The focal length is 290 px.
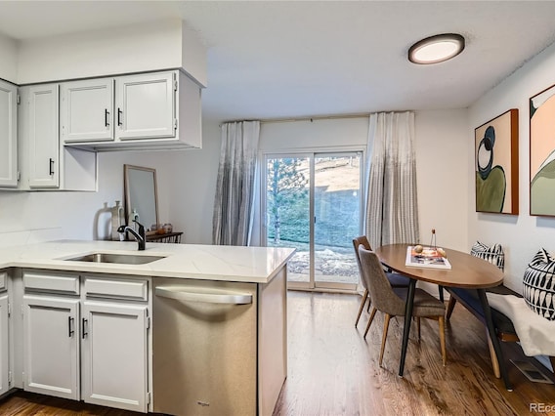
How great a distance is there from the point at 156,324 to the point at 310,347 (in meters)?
1.44

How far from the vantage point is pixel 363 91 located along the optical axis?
3106 mm

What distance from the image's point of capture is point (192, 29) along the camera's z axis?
2.02m

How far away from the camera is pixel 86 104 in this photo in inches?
83.8

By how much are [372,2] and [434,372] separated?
2561 mm

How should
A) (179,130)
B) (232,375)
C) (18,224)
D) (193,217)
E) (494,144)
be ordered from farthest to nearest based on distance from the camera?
(193,217) > (494,144) > (18,224) > (179,130) > (232,375)

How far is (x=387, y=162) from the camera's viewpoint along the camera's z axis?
3742mm

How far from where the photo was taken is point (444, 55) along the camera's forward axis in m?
2.24

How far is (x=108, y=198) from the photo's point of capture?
10.9 feet

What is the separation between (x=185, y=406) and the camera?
5.34 feet

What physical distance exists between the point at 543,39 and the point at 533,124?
60cm

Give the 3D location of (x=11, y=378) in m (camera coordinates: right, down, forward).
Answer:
(-1.67, 1.07, 1.83)

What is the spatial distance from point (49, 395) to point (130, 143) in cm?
175

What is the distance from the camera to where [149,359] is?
1.66 meters

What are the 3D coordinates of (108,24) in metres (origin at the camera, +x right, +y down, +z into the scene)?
(-1.16, -1.26, 2.00)

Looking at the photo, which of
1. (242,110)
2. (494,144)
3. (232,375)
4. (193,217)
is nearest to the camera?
(232,375)

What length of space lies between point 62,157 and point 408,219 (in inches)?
144

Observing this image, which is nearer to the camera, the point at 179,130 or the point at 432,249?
the point at 179,130

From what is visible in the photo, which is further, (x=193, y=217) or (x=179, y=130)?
(x=193, y=217)

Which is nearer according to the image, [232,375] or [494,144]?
[232,375]

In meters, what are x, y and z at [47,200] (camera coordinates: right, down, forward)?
(-2.06, -0.07, 2.62)

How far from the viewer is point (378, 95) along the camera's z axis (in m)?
3.22

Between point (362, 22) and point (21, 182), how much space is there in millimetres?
2760
